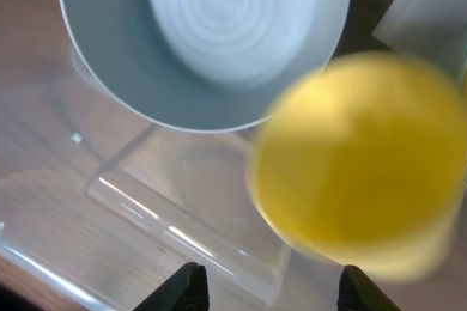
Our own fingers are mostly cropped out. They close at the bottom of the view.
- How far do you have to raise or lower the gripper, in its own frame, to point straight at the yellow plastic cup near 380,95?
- Up by 0.031m.
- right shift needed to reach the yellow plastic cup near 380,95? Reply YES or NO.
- YES
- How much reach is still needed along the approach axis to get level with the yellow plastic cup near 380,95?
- About 0.070m.
